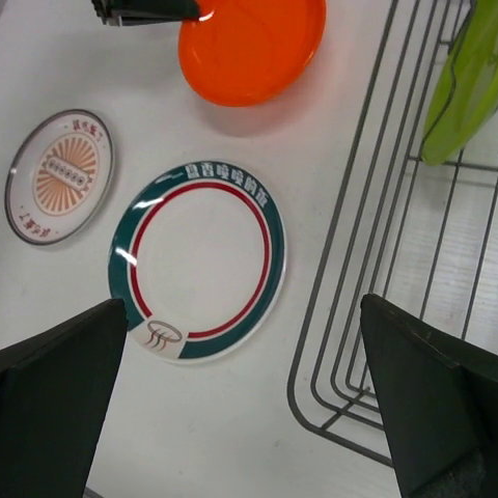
Prompt: How far must you still advance to be level with the plain lime green plate @ (491, 44)? Roughly is fine.
Response: 0.18 metres along the approach axis.

Prompt: How far does the orange plate @ (247, 49) sit from the gripper fingertips? Roughly is fine.
Response: Approximately 0.33 metres.

Prompt: I need to line up with the plain lime green plate @ (491, 44). How far sideways? Roughly is fine.
Response: For the plain lime green plate @ (491, 44): 0.15 metres to the right.

Prompt: The dish rack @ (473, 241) — how far ahead of the fingertips along the approach axis? Roughly is fine.
Response: Looks like 0.13 metres.

Prompt: side-to-side offset of the dish rack from fingertips
Roughly is fine.
Response: Just about 0.18 metres to the right.

